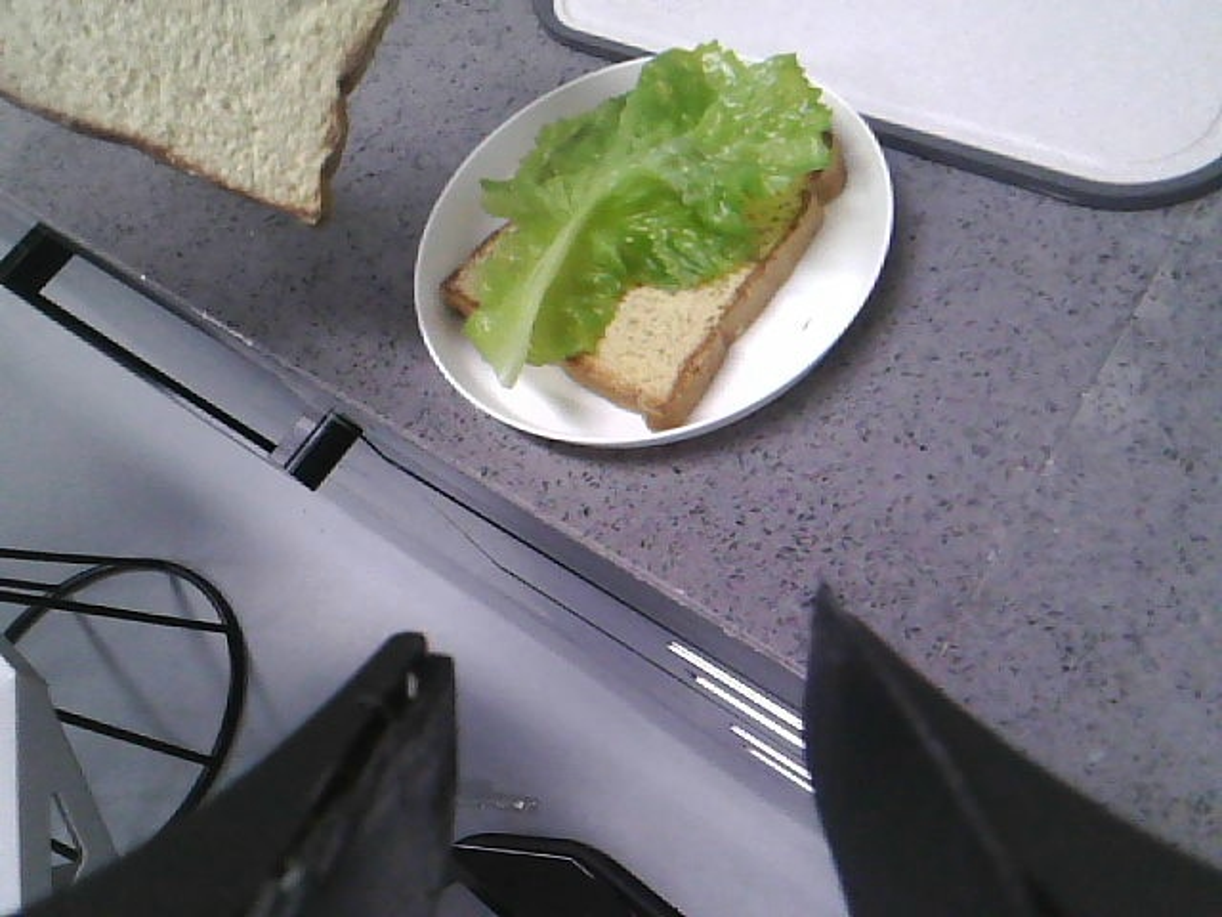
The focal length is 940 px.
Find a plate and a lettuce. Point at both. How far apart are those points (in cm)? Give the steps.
Plate: at (821, 300), depth ≈ 33.6 cm
Lettuce: at (646, 190), depth ≈ 33.3 cm
Offset across the image ≈ 7.4 cm
Depth offset = 33.6 − 33.3 = 0.3 cm
Straight-line distance = √(offset across the image² + depth offset²) = √(7.4² + 0.3²) = 7.4 cm
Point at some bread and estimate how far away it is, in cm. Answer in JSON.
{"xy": [222, 86], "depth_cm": 27.5}
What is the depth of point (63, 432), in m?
1.598
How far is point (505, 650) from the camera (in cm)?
122.1
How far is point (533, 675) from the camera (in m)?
1.197
